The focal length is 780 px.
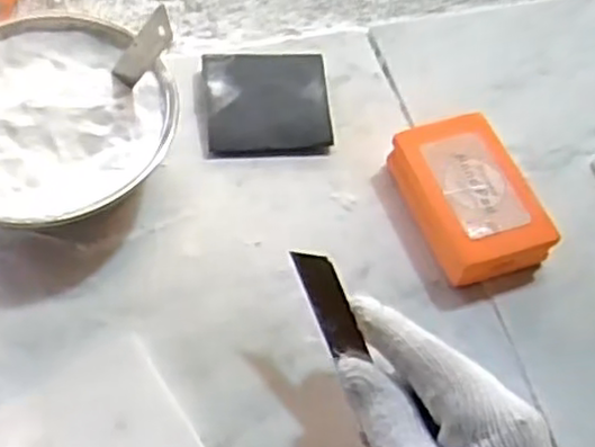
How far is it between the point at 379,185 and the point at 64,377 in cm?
21.7

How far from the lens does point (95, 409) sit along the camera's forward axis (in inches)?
15.24

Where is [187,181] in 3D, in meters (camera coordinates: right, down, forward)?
(-0.067, -0.025, 0.468)

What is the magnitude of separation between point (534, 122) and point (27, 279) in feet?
1.111

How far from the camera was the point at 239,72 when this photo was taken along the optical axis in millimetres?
497

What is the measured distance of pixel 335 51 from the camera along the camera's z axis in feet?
1.789

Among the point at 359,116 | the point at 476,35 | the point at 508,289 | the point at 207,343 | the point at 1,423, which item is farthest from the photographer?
the point at 476,35

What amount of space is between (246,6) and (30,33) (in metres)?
0.172

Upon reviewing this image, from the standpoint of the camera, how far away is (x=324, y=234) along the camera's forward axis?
46.2cm

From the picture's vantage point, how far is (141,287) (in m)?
0.428

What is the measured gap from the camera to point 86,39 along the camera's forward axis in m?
0.470

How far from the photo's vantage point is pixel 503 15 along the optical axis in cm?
57.3

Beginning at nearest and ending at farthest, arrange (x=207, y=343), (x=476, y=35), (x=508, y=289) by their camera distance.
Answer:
(x=207, y=343) → (x=508, y=289) → (x=476, y=35)

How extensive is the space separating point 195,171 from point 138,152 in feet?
0.166

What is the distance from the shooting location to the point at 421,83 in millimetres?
544

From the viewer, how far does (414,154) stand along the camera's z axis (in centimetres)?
46.3

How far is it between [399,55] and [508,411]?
0.940 ft

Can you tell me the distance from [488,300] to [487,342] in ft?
0.094

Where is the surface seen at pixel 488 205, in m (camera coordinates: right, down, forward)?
(0.106, -0.011, 0.450)

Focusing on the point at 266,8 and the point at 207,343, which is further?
the point at 266,8

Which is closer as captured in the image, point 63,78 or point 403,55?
point 63,78

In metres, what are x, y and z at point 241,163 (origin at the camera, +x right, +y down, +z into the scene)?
(-0.036, -0.037, 0.484)

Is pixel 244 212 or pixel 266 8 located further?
pixel 266 8
